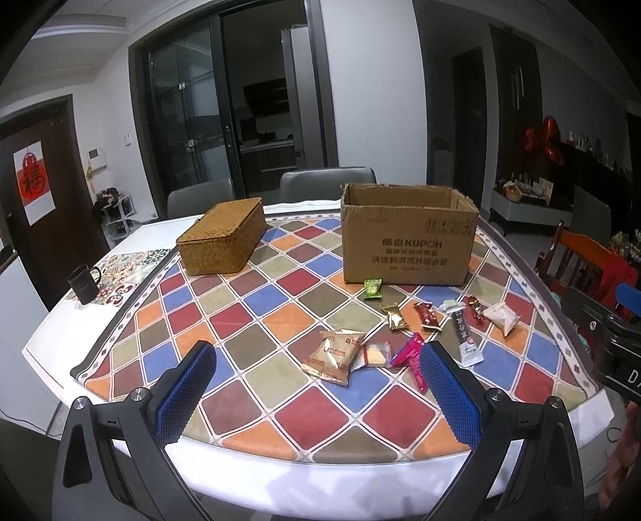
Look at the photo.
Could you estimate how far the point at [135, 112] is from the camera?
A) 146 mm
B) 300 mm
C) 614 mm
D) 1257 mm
D
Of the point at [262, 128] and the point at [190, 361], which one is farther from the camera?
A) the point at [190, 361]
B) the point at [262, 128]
B
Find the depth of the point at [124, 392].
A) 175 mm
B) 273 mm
B
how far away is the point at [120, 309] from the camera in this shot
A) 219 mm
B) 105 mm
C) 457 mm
C
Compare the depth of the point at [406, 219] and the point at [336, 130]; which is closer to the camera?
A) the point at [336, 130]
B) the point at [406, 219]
B
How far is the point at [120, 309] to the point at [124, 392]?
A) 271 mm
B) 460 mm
A
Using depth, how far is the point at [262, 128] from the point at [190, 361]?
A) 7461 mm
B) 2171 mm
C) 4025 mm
C
